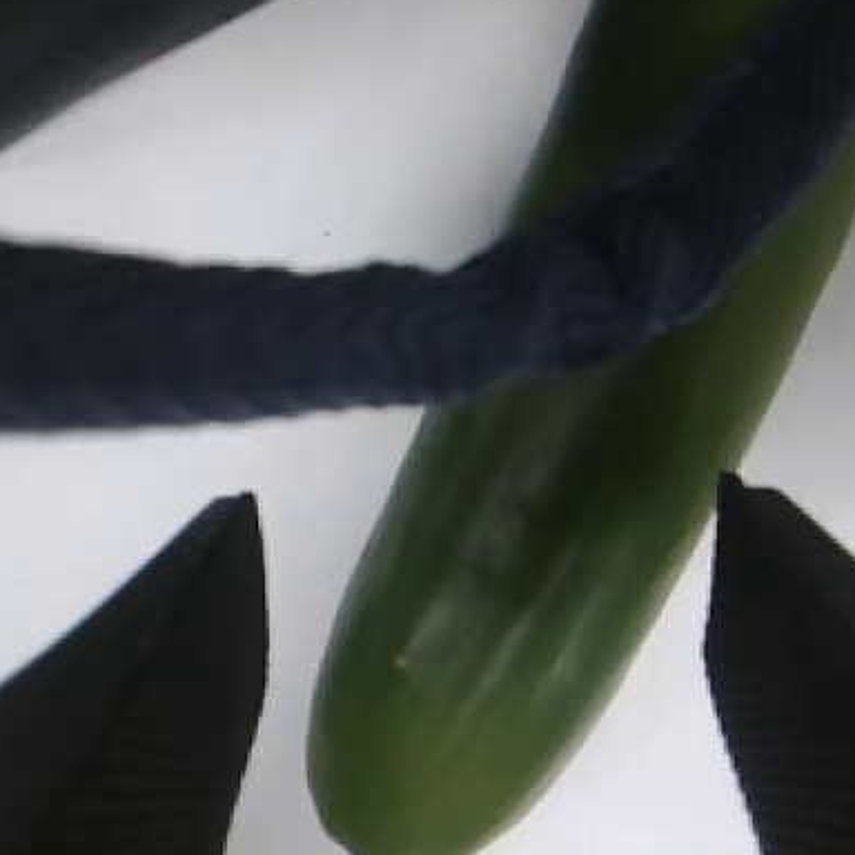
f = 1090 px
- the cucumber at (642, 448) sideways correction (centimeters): 2.0 to the right
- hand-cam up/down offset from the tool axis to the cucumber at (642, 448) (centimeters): 0.3 up
